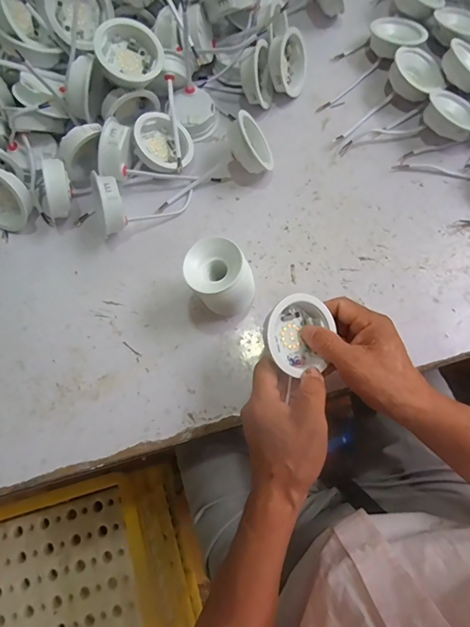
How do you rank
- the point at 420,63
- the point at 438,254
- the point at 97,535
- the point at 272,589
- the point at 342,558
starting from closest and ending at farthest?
the point at 272,589
the point at 342,558
the point at 438,254
the point at 420,63
the point at 97,535

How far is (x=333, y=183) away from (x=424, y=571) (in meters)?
0.395

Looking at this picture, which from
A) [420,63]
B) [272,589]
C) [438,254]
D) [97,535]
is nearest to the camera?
[272,589]

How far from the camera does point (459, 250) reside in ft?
1.470

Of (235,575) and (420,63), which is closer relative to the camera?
(235,575)

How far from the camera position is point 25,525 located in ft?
3.316

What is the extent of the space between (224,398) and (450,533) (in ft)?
0.754

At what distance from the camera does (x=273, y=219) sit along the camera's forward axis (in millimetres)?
470

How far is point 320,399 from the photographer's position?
0.316 m

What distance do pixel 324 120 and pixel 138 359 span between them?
14.77 inches

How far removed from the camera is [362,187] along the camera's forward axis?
1.560 feet

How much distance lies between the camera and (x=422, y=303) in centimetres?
43.6

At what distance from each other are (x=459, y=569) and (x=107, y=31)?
59.1cm

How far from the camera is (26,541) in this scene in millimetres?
1007

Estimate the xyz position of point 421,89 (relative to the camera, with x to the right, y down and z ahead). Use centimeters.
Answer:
(22.2, -26.7, 47.3)

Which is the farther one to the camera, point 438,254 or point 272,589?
point 438,254

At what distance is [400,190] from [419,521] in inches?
14.05

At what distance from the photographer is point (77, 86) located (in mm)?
433

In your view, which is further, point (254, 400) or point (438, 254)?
point (438, 254)

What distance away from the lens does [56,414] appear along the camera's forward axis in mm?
416

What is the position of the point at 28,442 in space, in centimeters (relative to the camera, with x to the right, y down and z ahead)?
(-21.2, 13.3, 40.8)

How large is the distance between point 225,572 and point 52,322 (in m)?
0.306

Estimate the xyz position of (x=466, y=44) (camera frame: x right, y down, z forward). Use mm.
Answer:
(289, -336, 496)
